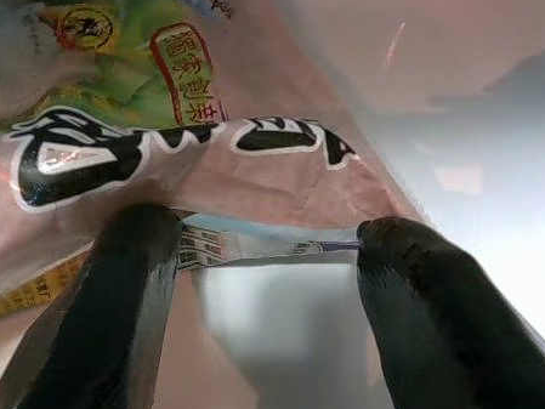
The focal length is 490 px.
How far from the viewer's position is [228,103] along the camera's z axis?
0.434 feet

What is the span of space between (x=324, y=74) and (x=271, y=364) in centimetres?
8.7

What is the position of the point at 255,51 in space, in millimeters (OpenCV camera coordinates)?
(-5, -46, 145)

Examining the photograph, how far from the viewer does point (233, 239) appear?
0.11 meters

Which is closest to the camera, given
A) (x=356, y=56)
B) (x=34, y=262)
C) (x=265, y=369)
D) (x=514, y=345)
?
(x=514, y=345)

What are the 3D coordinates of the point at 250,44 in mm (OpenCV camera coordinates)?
(-7, -48, 146)

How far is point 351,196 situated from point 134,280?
5.4 cm

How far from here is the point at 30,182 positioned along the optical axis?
7.8cm

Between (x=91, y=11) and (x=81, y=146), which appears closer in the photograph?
(x=81, y=146)

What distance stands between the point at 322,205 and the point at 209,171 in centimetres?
2.6

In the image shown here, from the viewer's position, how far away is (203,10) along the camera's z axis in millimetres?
142

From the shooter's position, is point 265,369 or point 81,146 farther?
point 265,369

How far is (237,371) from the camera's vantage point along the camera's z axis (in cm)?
11.0

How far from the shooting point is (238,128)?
0.312 ft

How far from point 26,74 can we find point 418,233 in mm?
95

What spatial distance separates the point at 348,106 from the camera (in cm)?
15.0

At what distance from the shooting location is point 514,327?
6.6cm

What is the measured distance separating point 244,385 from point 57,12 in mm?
105

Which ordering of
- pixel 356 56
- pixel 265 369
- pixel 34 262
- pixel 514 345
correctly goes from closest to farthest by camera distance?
pixel 514 345
pixel 34 262
pixel 265 369
pixel 356 56

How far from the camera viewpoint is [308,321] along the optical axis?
11.7 cm

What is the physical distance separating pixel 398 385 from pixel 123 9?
0.377 feet

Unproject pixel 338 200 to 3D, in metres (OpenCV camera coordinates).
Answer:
(0.014, -0.001, 0.105)
